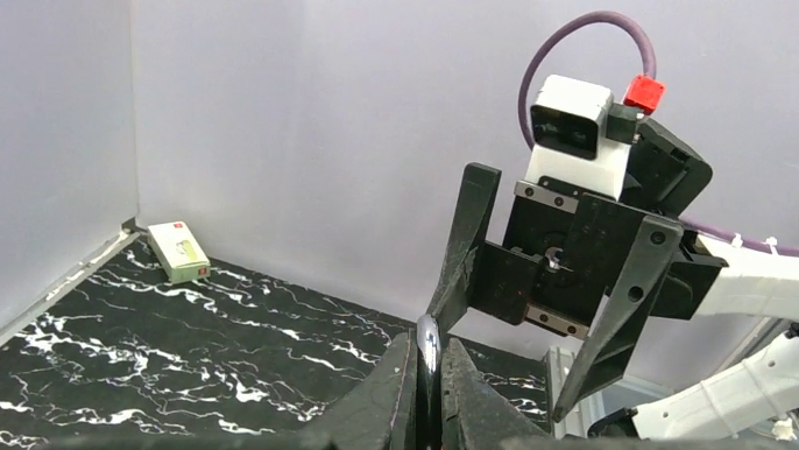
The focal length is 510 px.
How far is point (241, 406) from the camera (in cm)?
62.6
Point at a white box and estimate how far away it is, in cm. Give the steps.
Position in the image: (183, 259)
Endpoints: (160, 261), (197, 241)
Size in the image = √((197 - 160)² + (261 - 241)²) = 42 px
Real size ≈ 6.1 cm
Distance from the camera = focal length · real size / size in the image = 510 · 6.1 / 42 = 74.1 cm
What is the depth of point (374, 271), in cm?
84.1
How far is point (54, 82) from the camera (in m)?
0.590
